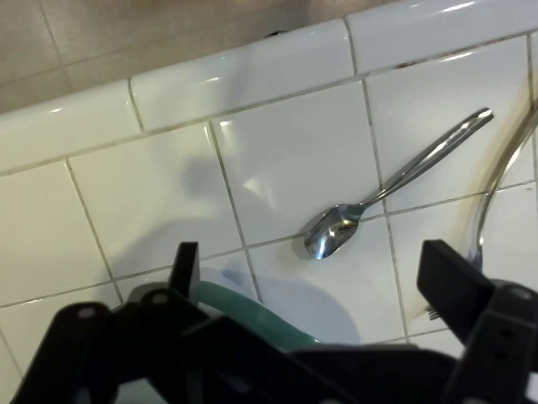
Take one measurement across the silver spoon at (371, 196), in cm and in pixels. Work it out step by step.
Real size ≈ 14.3 cm
Edge pixels: (307, 251), (458, 123)
Apparent size = √((458 − 307)² + (251 − 123)²) = 198 px
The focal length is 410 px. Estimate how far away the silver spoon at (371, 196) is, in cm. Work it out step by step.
Depth = focal length × real size / apparent size = 410 × 14.3 / 198 = 29.6 cm
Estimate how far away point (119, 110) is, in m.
0.301
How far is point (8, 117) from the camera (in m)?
0.309
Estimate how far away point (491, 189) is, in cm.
31.1
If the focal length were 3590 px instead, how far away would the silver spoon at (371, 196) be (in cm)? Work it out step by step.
Depth = focal length × real size / apparent size = 3590 × 14.3 / 198 = 259.3 cm
